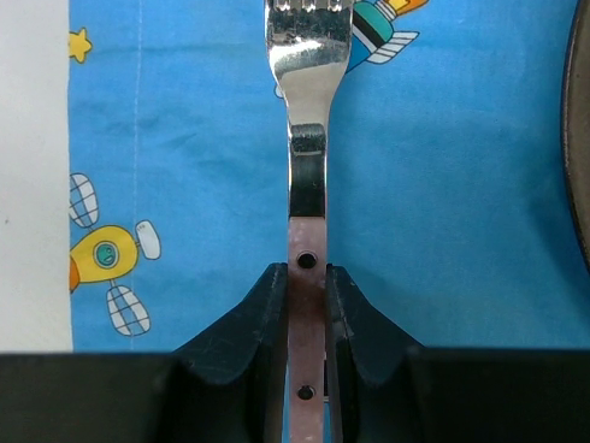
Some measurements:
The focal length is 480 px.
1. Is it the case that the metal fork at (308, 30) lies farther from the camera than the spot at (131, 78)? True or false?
false
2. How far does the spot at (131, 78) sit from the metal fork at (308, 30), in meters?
0.077 m
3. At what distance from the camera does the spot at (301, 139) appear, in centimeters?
13.7 cm
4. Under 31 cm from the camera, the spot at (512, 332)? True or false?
true
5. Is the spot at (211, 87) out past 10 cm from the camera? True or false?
true
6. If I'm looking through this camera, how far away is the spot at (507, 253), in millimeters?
148 mm
